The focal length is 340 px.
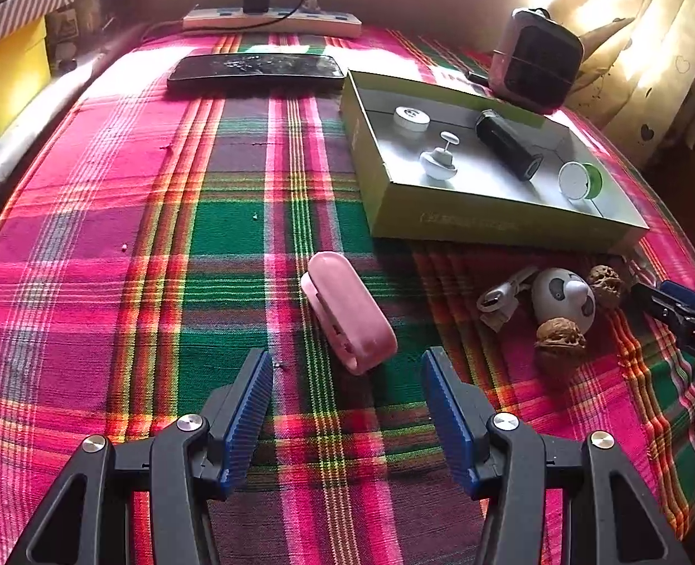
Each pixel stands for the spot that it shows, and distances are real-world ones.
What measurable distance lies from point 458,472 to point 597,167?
31.6cm

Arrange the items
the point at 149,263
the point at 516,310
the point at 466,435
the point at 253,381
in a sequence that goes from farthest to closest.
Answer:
the point at 516,310, the point at 149,263, the point at 253,381, the point at 466,435

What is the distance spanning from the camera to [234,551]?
0.087 m

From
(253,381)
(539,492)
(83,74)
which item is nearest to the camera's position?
(539,492)

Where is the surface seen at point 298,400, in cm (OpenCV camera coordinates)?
(-1.9, 4.5, 12.6)

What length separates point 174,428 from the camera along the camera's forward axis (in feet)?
0.239

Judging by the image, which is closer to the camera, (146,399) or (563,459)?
(563,459)

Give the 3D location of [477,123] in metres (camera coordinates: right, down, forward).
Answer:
(0.112, -0.136, 0.258)

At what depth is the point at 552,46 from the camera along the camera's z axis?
293 mm

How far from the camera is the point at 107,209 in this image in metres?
0.156

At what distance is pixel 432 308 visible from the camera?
16.1 centimetres

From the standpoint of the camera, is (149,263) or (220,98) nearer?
(149,263)

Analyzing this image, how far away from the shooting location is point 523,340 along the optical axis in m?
0.160

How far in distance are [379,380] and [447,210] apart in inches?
3.46

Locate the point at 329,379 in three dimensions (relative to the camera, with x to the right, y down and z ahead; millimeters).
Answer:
(-7, 39, 133)

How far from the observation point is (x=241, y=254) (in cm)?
15.8

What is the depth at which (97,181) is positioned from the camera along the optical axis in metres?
0.166

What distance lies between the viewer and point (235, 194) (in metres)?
0.180

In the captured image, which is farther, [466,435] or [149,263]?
[149,263]

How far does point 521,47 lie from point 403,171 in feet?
0.950

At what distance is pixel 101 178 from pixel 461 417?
0.227 metres

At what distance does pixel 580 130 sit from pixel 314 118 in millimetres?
440

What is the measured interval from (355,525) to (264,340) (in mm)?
82
